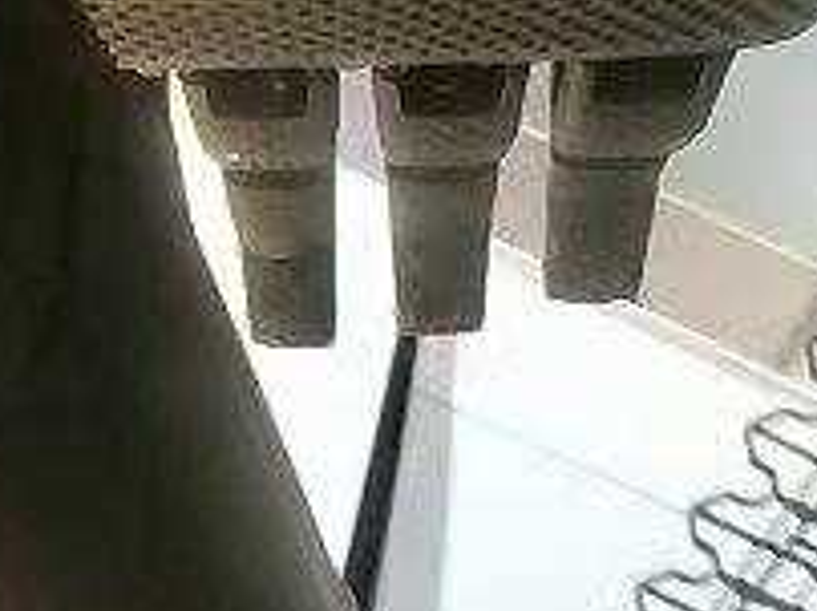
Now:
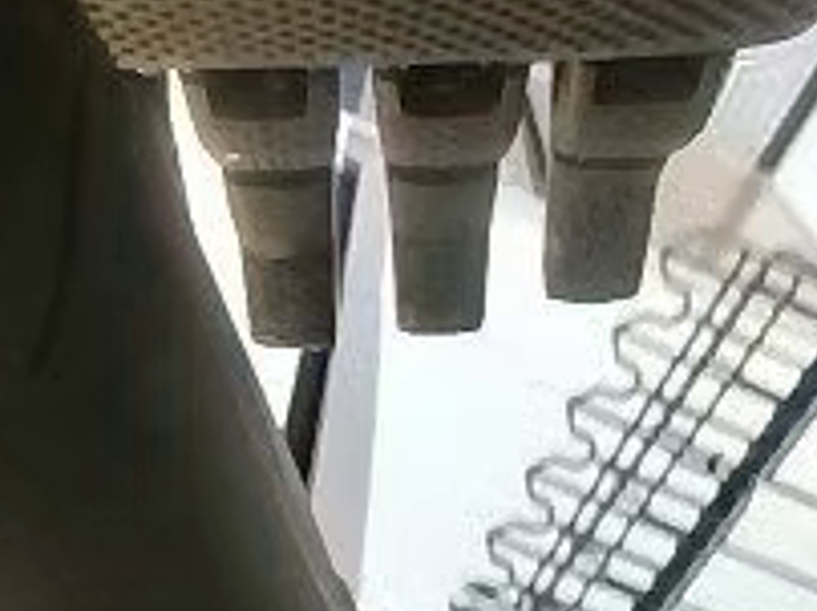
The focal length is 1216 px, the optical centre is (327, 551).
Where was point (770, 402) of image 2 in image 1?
out of view
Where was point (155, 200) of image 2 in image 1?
on the gripper
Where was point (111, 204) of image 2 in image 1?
on the gripper
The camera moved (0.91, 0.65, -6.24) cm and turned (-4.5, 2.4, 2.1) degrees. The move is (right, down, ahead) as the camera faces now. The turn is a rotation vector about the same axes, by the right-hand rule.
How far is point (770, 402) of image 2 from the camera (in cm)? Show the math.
Same point in image 1: out of view, so can't triangulate
Estimated depth: about 54.2 cm
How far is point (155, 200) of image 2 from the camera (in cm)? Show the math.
Same point in image 1: it moves with the camera, so can't triangulate
Estimated depth: about 6.4 cm
